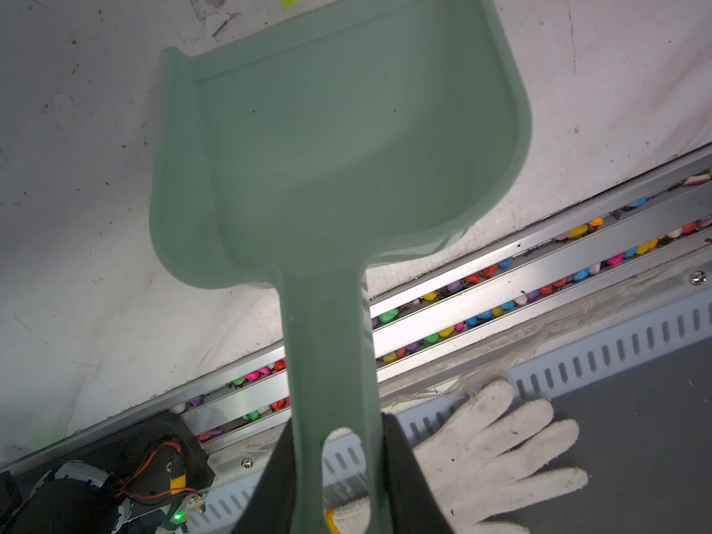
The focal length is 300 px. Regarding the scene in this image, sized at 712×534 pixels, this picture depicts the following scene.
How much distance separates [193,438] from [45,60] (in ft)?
0.82

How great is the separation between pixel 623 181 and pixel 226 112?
24.6cm

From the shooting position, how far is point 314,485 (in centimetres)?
6.8

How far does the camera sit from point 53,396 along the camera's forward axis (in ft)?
0.71

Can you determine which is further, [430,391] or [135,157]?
[430,391]

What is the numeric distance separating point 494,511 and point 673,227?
0.25 meters

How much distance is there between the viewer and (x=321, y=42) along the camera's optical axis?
16.1 cm

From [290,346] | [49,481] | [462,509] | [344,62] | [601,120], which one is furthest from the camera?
[462,509]

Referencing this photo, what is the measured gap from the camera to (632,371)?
0.790 feet

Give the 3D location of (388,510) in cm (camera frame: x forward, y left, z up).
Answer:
(6.3, -0.6, -4.7)

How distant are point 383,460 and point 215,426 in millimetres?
215

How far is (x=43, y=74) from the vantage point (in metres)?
0.16

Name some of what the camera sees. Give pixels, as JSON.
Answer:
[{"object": "empty green dustpan", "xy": [341, 152]}]

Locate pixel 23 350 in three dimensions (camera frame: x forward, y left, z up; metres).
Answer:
(0.203, 0.235, -0.056)

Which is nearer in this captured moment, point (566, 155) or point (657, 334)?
point (566, 155)

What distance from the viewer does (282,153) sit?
6.52 inches

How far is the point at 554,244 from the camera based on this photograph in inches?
8.28

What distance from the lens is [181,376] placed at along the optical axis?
0.710 feet
